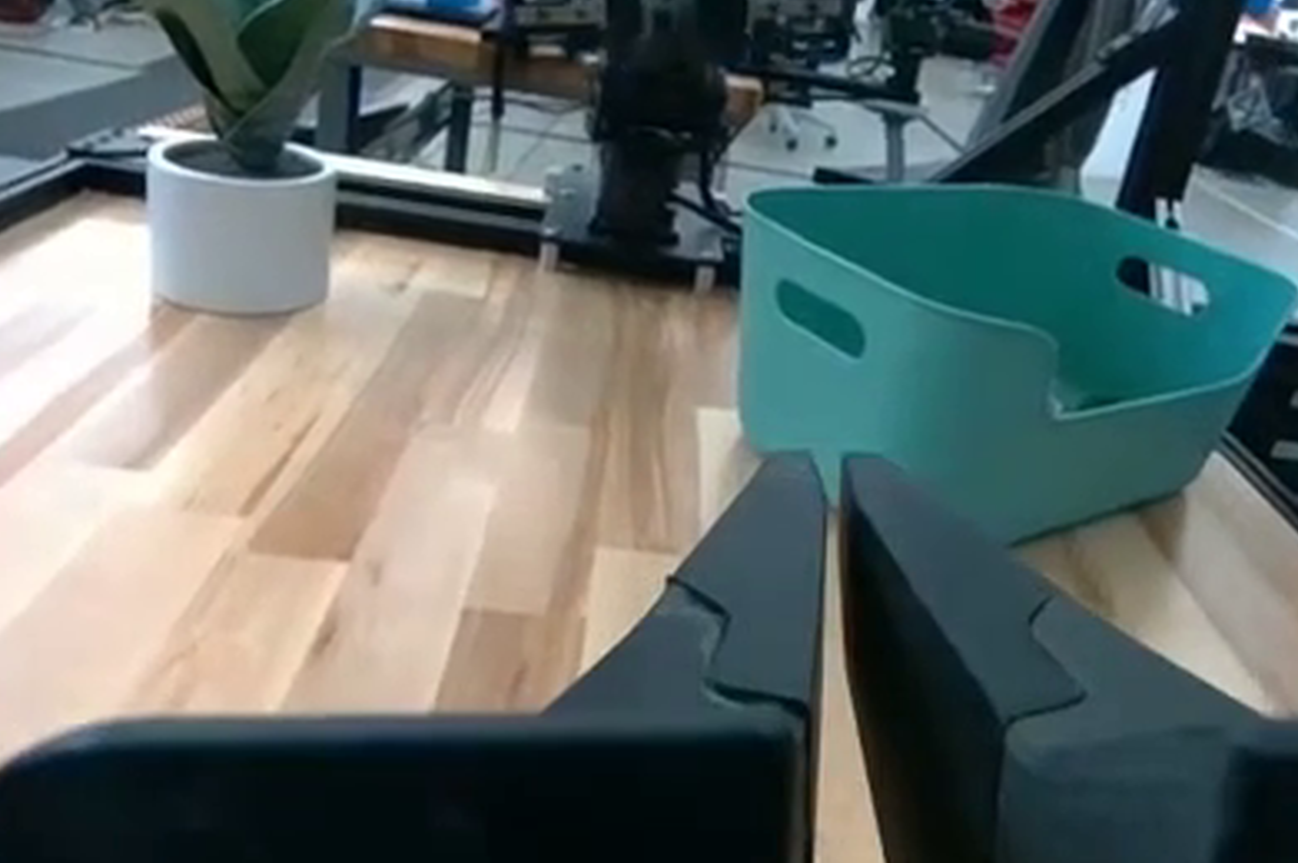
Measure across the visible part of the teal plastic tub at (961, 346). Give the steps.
Real size ~ 25.6 cm
Opposite edges: (742, 285), (1225, 421)
Apparent size = sqrt((1225 - 742)**2 + (421 - 285)**2) = 502 px
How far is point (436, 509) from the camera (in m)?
0.446
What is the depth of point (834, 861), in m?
0.314
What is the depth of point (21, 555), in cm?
37.2
